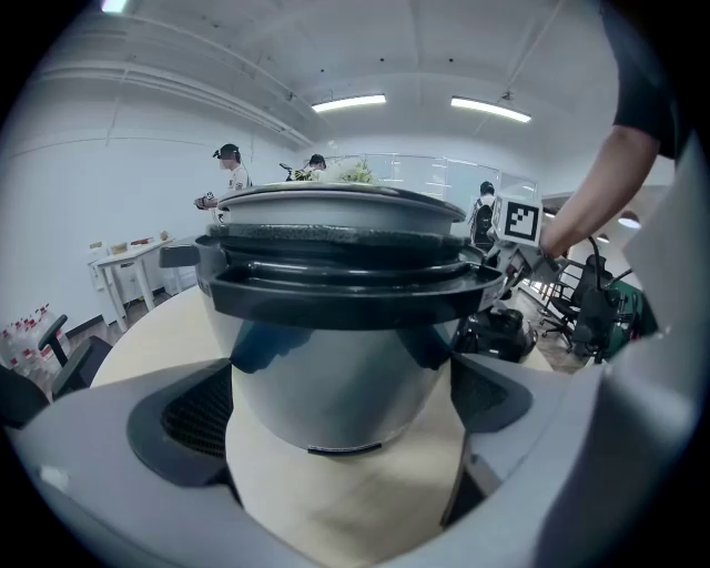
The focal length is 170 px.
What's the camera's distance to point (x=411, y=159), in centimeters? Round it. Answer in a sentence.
Point (x=411, y=159) appears at a camera distance of 300 cm.

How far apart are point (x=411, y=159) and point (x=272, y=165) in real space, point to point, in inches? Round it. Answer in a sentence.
Taking depth into account, point (x=411, y=159) and point (x=272, y=165) are 120 in apart.

